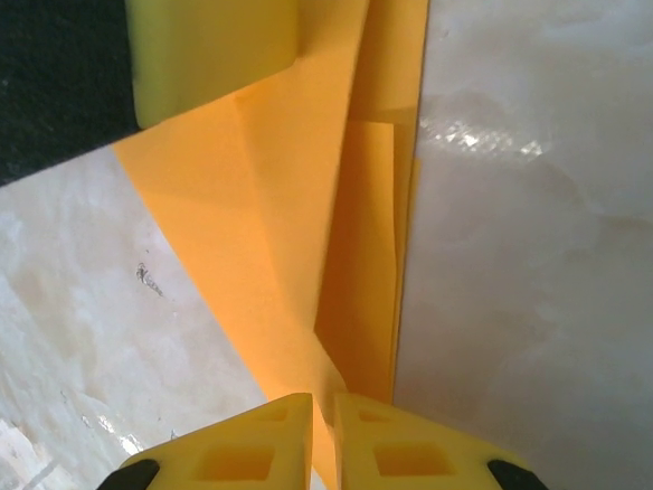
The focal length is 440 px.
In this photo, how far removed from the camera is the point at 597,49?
0.07m

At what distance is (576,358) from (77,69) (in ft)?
0.27

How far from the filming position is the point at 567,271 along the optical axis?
0.07 m

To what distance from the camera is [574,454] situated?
7.7cm

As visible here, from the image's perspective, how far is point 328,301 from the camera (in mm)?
94

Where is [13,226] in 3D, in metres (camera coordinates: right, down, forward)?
(-0.122, -0.007, 0.169)

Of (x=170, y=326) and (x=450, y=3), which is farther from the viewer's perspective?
(x=170, y=326)

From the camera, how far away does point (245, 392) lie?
0.12 meters

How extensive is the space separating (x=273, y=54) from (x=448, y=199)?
40mm

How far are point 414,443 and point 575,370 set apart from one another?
31 mm

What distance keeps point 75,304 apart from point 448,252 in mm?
136

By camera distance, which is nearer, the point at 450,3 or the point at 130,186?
the point at 450,3

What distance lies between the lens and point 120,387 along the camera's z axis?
0.493ft

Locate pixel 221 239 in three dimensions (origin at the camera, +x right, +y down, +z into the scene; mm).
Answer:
(-26, -1, 108)

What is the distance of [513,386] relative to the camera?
80 millimetres

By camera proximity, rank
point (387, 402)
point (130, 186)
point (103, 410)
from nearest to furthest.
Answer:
point (387, 402), point (130, 186), point (103, 410)

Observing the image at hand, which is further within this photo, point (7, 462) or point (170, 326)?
point (7, 462)

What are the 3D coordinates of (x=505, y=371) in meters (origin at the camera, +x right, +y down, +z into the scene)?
(0.033, 0.023, 0.081)

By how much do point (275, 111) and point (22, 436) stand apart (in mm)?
212

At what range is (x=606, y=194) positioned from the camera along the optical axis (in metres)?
0.07

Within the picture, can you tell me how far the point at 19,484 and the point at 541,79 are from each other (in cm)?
28.3

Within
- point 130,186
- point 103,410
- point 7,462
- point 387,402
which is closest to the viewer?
point 387,402

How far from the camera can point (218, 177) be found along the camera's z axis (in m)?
0.10
